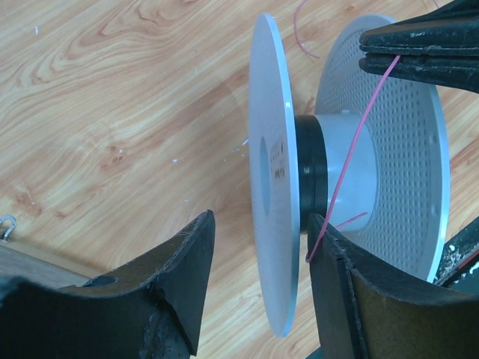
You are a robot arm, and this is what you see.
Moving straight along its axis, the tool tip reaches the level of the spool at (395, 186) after 22 millimetres.
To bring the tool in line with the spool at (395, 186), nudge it right.
